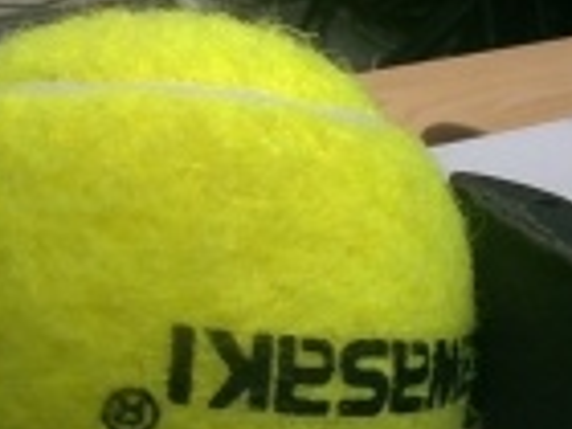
pixel (100, 386) camera distance (mm): 78
the yellow tennis ball at (157, 320) camera depth (mm): 79
